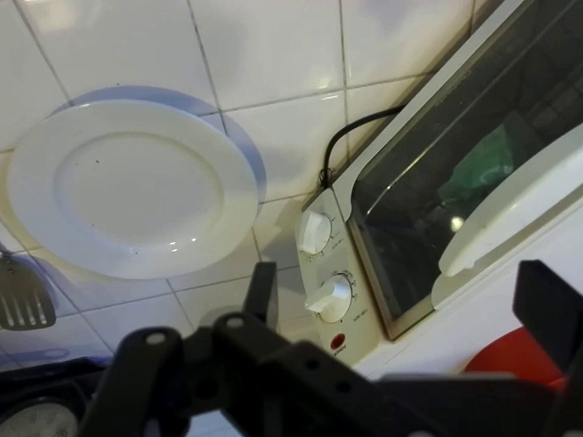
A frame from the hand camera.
1. How far does the camera sit from pixel (161, 81) in centimetres? Just the number.
36
2. Can you tell how far the bowed white handle located at (555, 172) is from the camera in centimetres? Just the number.
22
3. Report the depth value at pixel (78, 35). Report lengths in centimetres. Just the number.
33
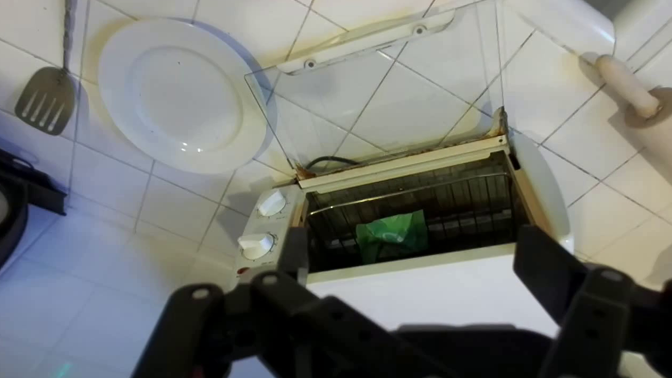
4. How far does the camera sit from the light handle located at (364, 43) in centimetres? Just the number.
41
5. Can you tell how far the green packet located at (392, 235) is from the camera in centimetres? Just the number.
50
6. Report the depth value at pixel (86, 303). Report lengths in centimetres. Just the number.
57
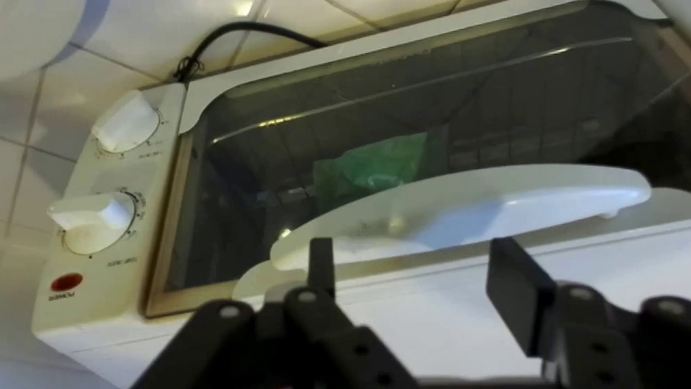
7. How far does the camera sit from the red indicator located at (65, 282) in centimetres? Just the number.
24
8. Can you tell how far the knobs located at (93, 221) is from the camera in centimetres? Just the number.
24
9. Report the depth value at the white handle located at (463, 205). Report lengths in centimetres. Just the number.
18
